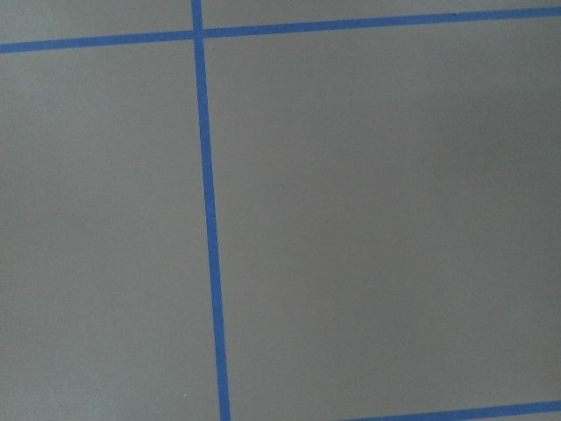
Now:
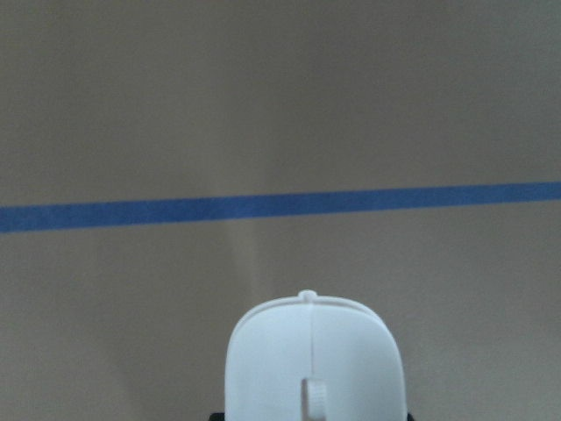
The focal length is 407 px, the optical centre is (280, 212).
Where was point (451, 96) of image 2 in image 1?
[528, 355]
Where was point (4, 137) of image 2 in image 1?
[324, 391]
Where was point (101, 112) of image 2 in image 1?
[361, 378]
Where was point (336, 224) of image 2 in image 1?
out of view
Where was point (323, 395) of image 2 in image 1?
out of view
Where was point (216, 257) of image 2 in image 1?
out of view
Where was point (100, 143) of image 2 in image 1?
[361, 391]
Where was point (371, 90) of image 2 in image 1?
[483, 357]
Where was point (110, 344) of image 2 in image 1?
out of view
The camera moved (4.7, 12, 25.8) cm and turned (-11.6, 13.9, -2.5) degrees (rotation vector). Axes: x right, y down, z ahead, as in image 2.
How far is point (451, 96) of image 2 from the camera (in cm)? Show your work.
Match in image 1: (528, 355)
Lens distortion: small
Corrected for the turn = (528, 355) rotated by (11.6, -13.9, 2.5) degrees = (396, 265)
Shift in y = 265 − 96 = 169 px
Pixels from centre = 265 − 212 = 53 px
Depth = (focal length × move down − pixels from centre × move ahead) ÷ shift = (407 × 12 − 53 × 25.8) ÷ 169 = (4884 − 1367.4) ÷ 169 = 3516.6 ÷ 169 = 20.8 cm
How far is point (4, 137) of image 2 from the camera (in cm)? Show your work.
Match in image 1: (324, 391)
Lens distortion: small
Corrected for the turn = (324, 391) rotated by (11.6, -13.9, 2.5) degrees = (219, 299)
Shift in x = 219 − 4 = 215 px
Pixels from centre = 219 − 280 = -61 px
Depth = (focal length × move right − pixels from centre × move ahead) ÷ shift = (407 × 4.7 − (-61) × 25.8) ÷ 215 = (1912.9 − (-1573.8)) ÷ 215 = 3486.7 ÷ 215 = 16.2 cm
